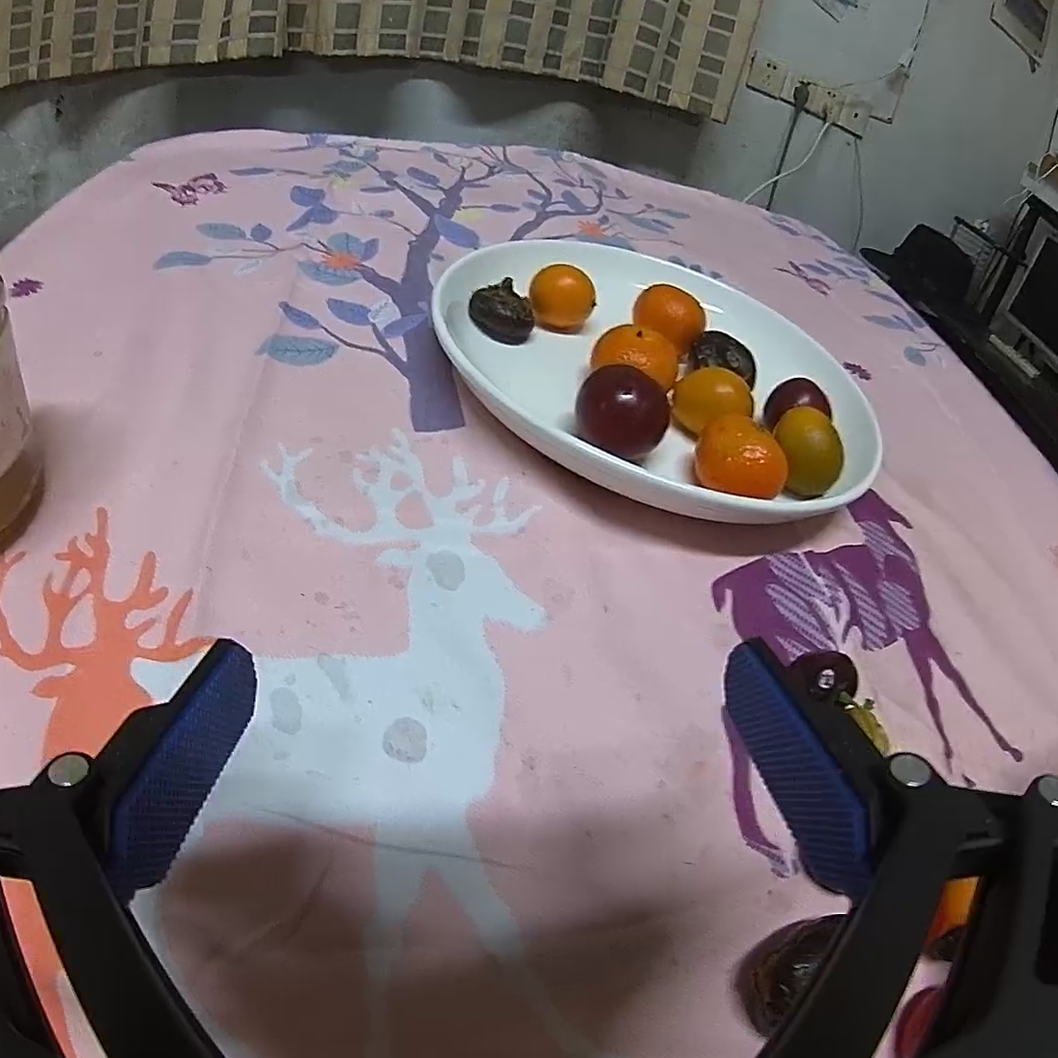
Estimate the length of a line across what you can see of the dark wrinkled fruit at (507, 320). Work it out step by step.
True size ≈ 3.7 cm
Edges: (481, 288), (524, 340)
Size in the image = √((524 - 481)² + (340 - 288)²) = 67 px
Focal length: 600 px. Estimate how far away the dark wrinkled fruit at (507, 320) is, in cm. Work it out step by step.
Depth = focal length · true size / size in the image = 600 · 3.7 / 67 = 33.1 cm
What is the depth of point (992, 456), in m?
0.350
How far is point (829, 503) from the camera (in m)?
0.217
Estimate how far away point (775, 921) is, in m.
0.128
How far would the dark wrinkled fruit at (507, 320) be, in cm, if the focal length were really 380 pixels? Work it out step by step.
Depth = focal length · true size / size in the image = 380 · 3.7 / 67 = 21.0 cm
